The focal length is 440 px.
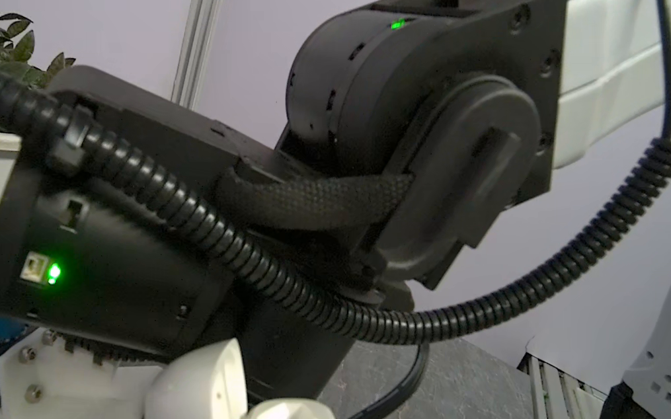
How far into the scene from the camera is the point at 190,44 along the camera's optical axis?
82.4cm

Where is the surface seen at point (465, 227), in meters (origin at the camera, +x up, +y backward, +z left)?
(-0.005, -0.118, -0.032)

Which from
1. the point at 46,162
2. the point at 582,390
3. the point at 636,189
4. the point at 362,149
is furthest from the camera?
the point at 582,390

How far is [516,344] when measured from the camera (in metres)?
0.741

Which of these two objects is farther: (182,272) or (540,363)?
(540,363)

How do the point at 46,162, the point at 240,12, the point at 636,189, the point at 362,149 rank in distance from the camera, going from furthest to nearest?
the point at 240,12 → the point at 636,189 → the point at 362,149 → the point at 46,162

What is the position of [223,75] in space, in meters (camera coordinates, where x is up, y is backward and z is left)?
(0.232, -0.840, 0.216)

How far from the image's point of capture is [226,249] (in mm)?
103

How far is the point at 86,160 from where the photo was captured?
3.63 inches

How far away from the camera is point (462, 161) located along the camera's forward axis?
11.4 centimetres

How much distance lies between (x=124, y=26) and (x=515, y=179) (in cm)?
73.0

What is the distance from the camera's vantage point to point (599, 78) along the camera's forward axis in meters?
0.160

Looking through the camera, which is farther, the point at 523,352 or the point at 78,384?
the point at 523,352

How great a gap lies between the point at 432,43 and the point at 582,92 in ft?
0.240

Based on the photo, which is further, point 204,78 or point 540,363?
point 204,78

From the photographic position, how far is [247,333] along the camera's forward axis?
0.399 feet

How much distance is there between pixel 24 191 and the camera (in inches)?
3.58

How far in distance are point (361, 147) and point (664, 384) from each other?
340 mm

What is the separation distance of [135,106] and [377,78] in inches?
2.32

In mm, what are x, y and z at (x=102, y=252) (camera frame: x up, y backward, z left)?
(-10, -99, 56)

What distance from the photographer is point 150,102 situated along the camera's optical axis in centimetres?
11.5

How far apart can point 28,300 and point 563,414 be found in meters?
0.654
